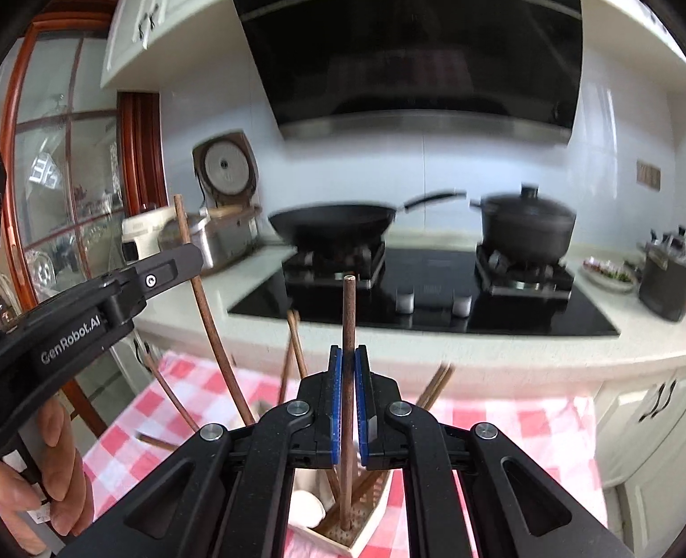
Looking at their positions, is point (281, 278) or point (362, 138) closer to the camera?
point (281, 278)

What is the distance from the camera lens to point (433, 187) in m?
0.810

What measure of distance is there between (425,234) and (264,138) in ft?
2.196

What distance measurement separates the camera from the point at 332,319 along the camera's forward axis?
479 millimetres

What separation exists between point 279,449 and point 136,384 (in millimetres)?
1160

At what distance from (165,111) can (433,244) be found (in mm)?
1341

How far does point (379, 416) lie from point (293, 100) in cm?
82.9

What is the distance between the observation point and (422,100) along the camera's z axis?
1.970 feet

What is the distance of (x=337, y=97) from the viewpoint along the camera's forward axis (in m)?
0.643

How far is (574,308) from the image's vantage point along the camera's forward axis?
0.417 meters

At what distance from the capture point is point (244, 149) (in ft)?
2.629

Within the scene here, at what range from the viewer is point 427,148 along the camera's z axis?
2.510 ft

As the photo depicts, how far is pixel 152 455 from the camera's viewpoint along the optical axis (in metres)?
0.293

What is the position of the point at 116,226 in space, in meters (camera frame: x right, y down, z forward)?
(-1.219, -0.295, 1.089)

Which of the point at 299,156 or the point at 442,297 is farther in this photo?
the point at 299,156

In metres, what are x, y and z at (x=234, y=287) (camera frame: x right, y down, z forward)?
(-0.273, 0.019, 0.656)

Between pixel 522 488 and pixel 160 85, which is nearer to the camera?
pixel 522 488

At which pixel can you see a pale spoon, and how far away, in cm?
[306, 505], 14.4 cm

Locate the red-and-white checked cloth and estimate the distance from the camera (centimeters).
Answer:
(541, 435), 28.2 centimeters
